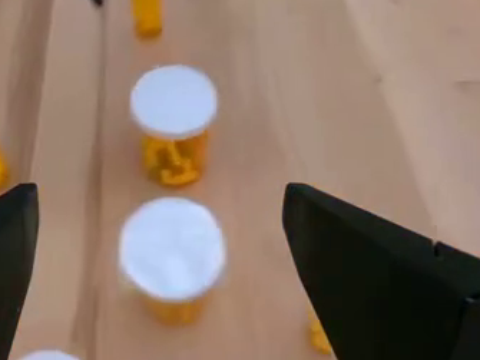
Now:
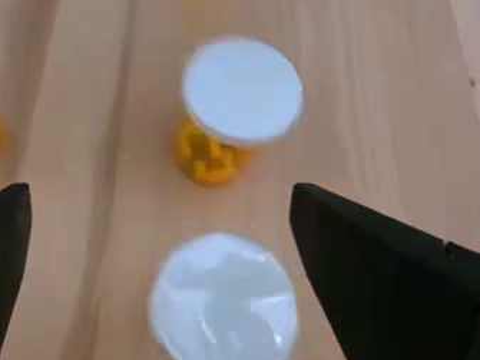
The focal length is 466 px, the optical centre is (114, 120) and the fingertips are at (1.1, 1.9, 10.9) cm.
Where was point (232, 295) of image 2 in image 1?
[172, 234]
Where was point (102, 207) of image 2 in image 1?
[92, 216]
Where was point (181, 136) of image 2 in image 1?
[148, 153]
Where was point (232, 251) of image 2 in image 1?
[172, 205]
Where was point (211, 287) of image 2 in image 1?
[157, 229]
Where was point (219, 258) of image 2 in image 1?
[164, 211]
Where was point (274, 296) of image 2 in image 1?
[201, 230]
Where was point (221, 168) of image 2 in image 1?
[183, 172]
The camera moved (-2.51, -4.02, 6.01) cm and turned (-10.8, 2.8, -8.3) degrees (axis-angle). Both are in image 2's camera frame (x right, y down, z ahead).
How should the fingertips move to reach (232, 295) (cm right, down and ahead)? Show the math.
Match in image 1: (172, 234)
Lens distortion: small
With the camera's turn undone = (172, 234) rotated by (10.8, -2.8, 8.3) degrees = (137, 149)
Disparity in y = 149 − 295 = -146 px
Pixels from centre = 149 − 120 = 29 px
Depth = (focal length × move down − pixels from centre × move ahead) ÷ disparity = (466 × (-4.02) − 29 × 6.01) ÷ (-146) = (-1873.32 − 174.29) ÷ (-146) = -2047.61 ÷ (-146) = 14.0 cm
Right of the camera = (x − centre x) × depth ÷ focal length = (232 − 114) × 14.0 ÷ 466 = 3.5 cm
Down from the camera = (y − centre y) × depth ÷ focal length = (295 − 120) × 14.0 ÷ 466 = 5.3 cm
Offset = (right, down, depth) − fingertips = (3.5, 5.3, 14.0) − (1.1, 1.9, 10.9) = (2.4, 3.4, 3.1) cm
Would closing now pinch that exact spot? no
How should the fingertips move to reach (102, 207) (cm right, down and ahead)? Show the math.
Match in image 1: (92, 216)
Lens distortion: small
With the camera's turn undone = (92, 216) rotated by (10.8, -2.8, 8.3) degrees = (63, 122)
Disparity in y = 122 − 207 = -85 px
Pixels from centre = 122 − 120 = 2 px
Depth = (focal length × move down − pixels from centre × move ahead) ÷ disparity = (466 × (-4.02) − 2 × 6.01) ÷ (-85) = (-1873.32 − 12.02) ÷ (-85) = -1885.34 ÷ (-85) = 22.2 cm
Right of the camera = (x − centre x) × depth ÷ focal length = (102 − 114) × 22.2 ÷ 466 = -0.6 cm
Down from the camera = (y − centre y) × depth ÷ focal length = (207 − 120) × 22.2 ÷ 466 = 4.1 cm
Offset = (right, down, depth) − fingertips = (-0.6, 4.1, 22.2) − (1.1, 1.9, 10.9) = (-1.7, 2.2, 11.3) cm
Would closing now pinch that exact spot? no
